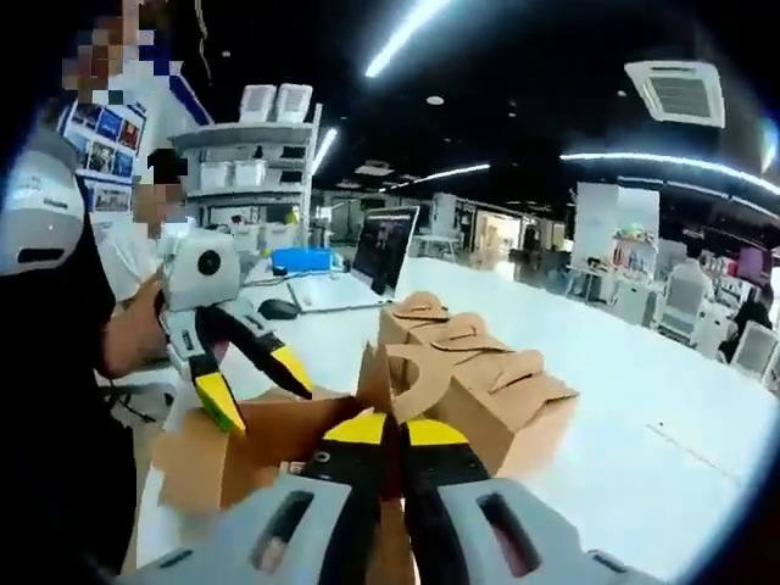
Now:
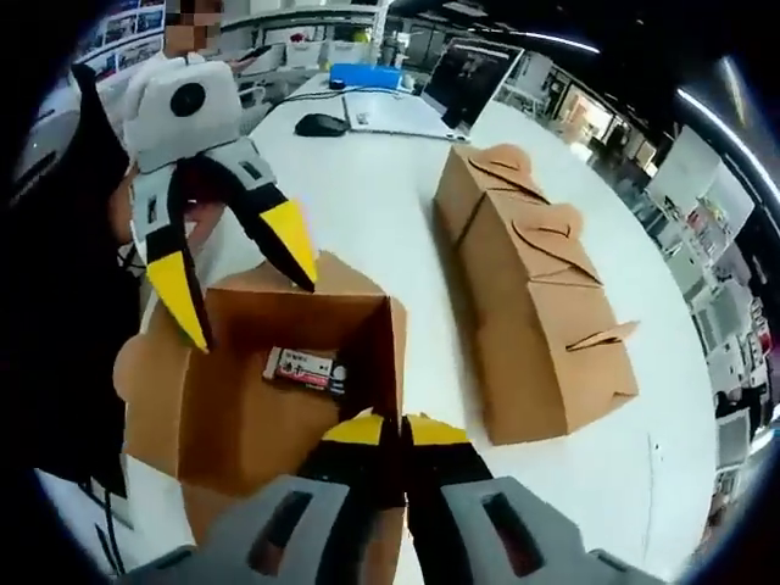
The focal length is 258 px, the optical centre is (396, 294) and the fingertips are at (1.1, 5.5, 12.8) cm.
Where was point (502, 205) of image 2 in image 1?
[422, 335]
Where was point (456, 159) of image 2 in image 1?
[385, 316]
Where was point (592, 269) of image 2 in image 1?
[502, 345]
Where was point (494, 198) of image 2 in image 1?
[415, 333]
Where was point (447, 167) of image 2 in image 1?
[381, 325]
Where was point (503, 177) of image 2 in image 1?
[420, 317]
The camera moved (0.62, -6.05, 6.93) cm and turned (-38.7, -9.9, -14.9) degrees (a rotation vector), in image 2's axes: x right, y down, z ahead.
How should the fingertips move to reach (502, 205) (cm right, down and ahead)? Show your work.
Same point in image 1: (422, 335)
Lens distortion: too large to triangulate
Depth by eye: about 19.0 cm
Right of the camera: about 8.8 cm
Down from the camera: about -7.3 cm
From the fingertips = (right, down, depth) - fingertips = (8.8, -7.3, 19.0) - (1.1, 5.5, 12.8) = (7.7, -12.8, 6.2) cm
Between the fingers? no
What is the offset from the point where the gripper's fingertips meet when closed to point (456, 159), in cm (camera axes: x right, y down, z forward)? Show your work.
Same point in image 1: (385, 316)
Lens distortion: too large to triangulate
Depth by eye: about 24.2 cm
Right of the camera: about 6.4 cm
Down from the camera: about -14.5 cm
From the fingertips = (right, down, depth) - fingertips = (6.4, -14.5, 24.2) - (1.1, 5.5, 12.8) = (5.3, -20.0, 11.4) cm
Between the fingers? no
